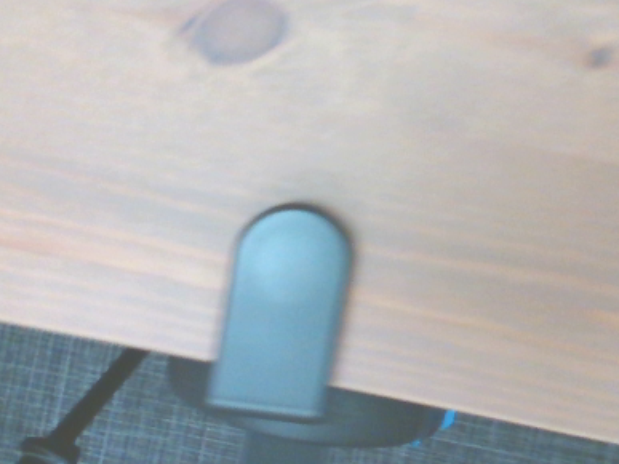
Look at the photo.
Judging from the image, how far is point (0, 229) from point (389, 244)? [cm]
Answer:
about 12.4 cm
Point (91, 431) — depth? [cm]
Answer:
about 113.9 cm
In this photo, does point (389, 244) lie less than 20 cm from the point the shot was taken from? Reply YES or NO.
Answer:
NO
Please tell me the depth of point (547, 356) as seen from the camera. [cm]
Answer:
about 30.3 cm
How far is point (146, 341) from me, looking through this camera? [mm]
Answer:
about 315 mm
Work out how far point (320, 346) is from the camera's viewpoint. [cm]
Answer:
about 31.0 cm
